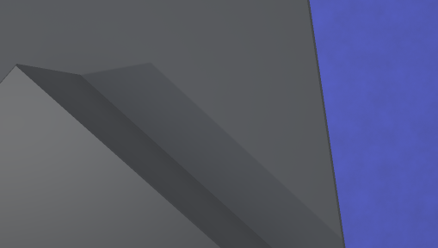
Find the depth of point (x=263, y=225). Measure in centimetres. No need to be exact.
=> roughly 29 centimetres
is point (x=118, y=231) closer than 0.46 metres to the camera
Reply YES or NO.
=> YES
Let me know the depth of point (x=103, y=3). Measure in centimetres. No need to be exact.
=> roughly 29 centimetres
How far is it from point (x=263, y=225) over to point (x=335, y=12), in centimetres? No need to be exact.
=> roughly 87 centimetres
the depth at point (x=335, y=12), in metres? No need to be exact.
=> roughly 1.02 metres
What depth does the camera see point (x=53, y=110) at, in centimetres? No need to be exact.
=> roughly 22 centimetres
